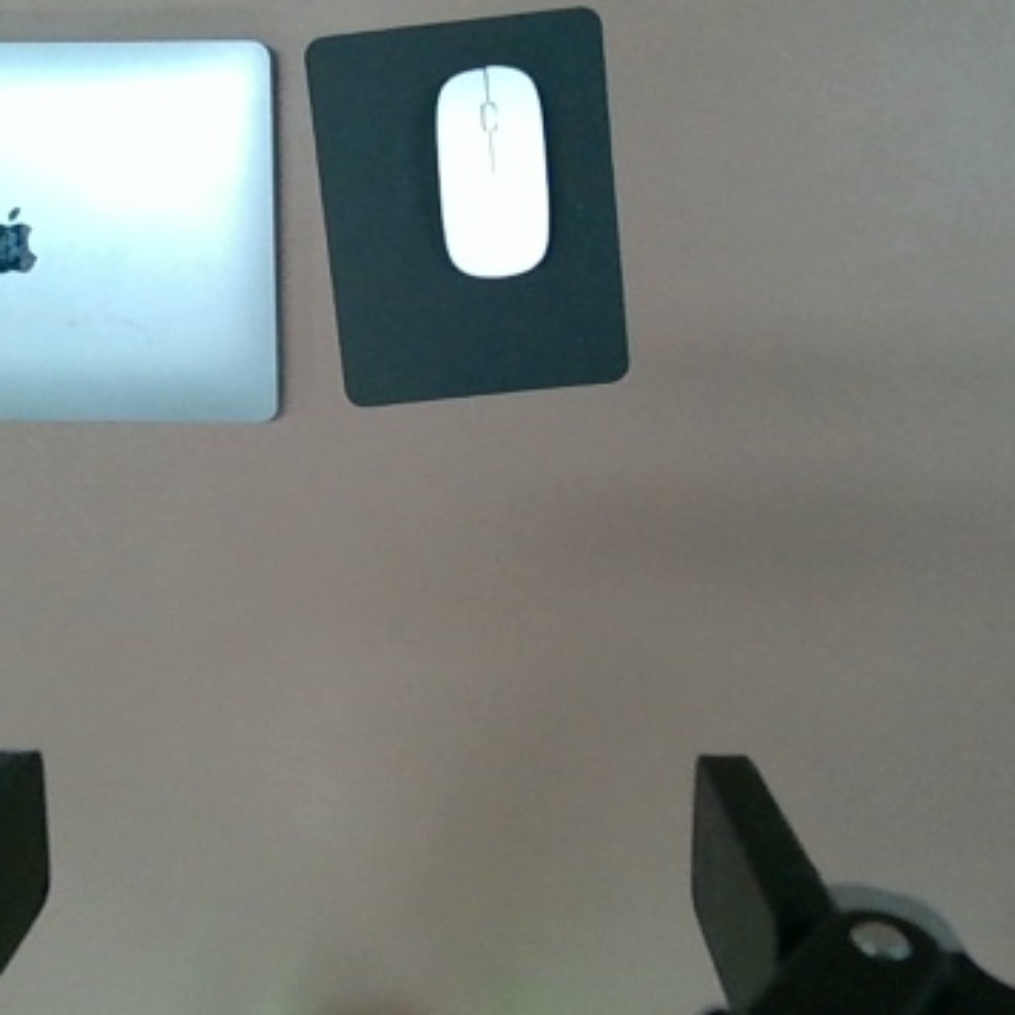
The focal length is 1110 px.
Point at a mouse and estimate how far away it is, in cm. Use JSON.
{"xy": [490, 106], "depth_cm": 59.6}
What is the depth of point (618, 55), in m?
0.607
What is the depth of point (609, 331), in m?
0.634
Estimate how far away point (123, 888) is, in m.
0.702
